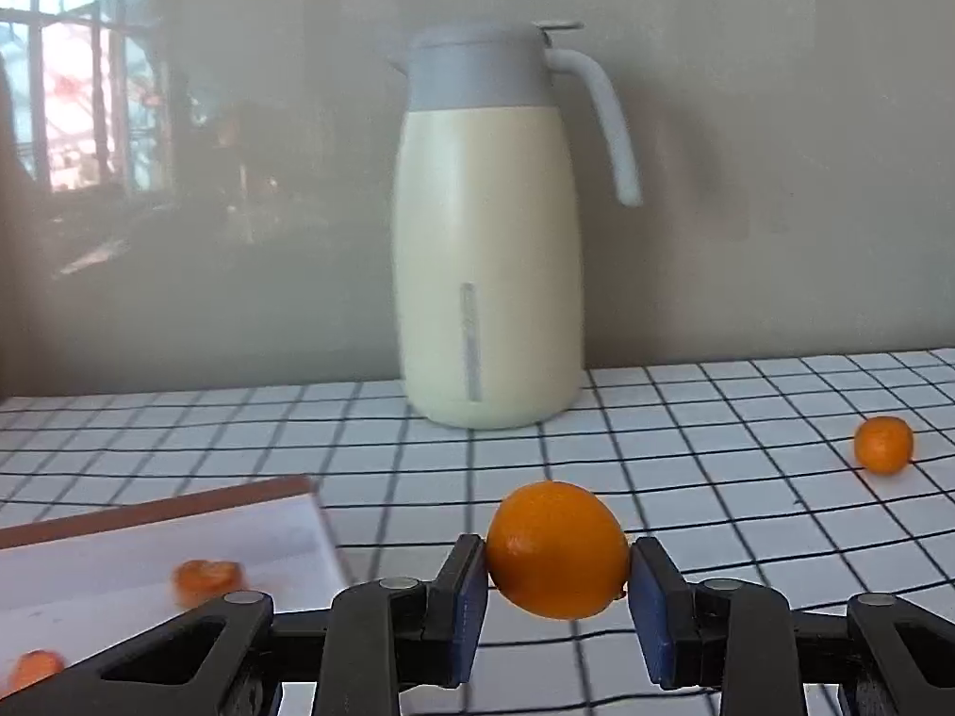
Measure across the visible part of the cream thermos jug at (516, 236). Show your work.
Real size: about 26.6 cm
Edge pixels: (516, 27), (516, 427)
Size in the image = 427 - 27 = 400 px
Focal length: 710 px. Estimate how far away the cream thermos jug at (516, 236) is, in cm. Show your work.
Distance = focal length * real size / size in the image = 710 * 26.6 / 400 = 47.2 cm
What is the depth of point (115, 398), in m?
0.543
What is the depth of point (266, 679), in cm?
8.4
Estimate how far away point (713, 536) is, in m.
0.360
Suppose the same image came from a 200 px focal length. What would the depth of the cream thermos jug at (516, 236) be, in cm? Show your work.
Distance = focal length * real size / size in the image = 200 * 26.6 / 400 = 13.3 cm
